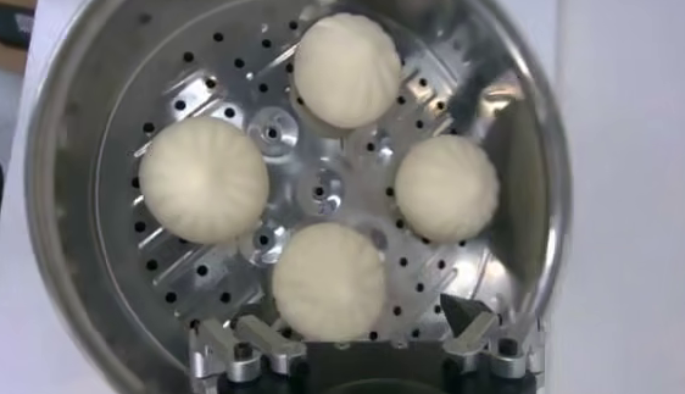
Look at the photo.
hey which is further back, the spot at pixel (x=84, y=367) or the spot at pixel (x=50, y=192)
The more distant is the spot at pixel (x=84, y=367).
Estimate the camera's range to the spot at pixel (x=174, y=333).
The spot at pixel (x=174, y=333) sits about 241 mm away.
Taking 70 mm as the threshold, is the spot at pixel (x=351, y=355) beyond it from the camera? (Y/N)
Y
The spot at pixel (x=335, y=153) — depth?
Around 289 mm.
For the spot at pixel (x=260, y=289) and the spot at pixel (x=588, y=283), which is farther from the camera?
That's the spot at pixel (x=588, y=283).
